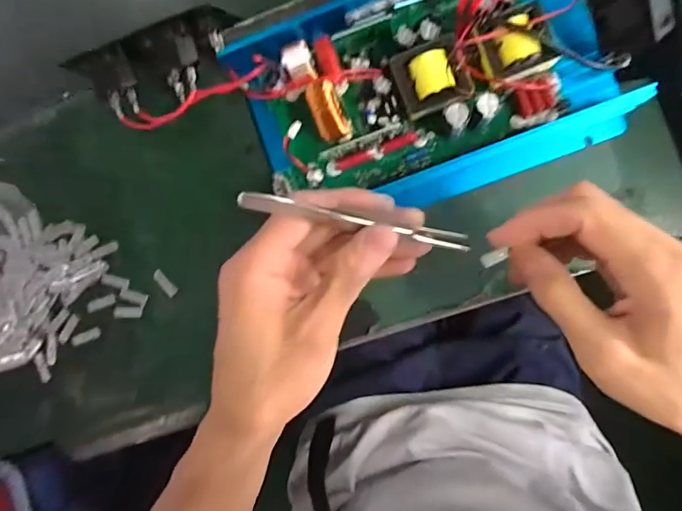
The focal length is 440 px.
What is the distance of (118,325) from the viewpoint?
1.316 ft

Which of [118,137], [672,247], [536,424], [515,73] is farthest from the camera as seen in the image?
[536,424]

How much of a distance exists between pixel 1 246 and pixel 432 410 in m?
0.421

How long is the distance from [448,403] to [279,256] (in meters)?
0.285

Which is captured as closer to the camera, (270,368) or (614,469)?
(270,368)

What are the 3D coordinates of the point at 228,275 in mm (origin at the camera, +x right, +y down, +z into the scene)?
(-54, 9, 221)

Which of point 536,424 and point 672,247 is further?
point 536,424

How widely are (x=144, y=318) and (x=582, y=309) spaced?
34.3cm

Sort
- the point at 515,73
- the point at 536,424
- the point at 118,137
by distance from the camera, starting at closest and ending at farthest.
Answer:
the point at 515,73 < the point at 118,137 < the point at 536,424

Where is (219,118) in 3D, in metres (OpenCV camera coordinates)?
(-0.108, -0.124, 0.398)

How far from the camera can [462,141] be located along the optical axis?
0.322m

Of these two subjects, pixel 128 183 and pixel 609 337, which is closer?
pixel 609 337

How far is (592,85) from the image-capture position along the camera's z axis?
0.309 m

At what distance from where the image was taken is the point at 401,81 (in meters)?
0.300

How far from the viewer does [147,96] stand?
0.360 metres

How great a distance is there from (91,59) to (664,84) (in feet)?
1.426

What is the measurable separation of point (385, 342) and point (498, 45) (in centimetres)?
30.2

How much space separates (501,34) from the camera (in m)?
0.281

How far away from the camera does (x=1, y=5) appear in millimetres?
1263

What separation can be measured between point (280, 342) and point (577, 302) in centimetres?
14.0

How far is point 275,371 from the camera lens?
8.33 inches

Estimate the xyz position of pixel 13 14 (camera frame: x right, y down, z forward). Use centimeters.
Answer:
(-94.3, -70.0, 129.5)

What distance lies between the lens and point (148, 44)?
33.3 cm
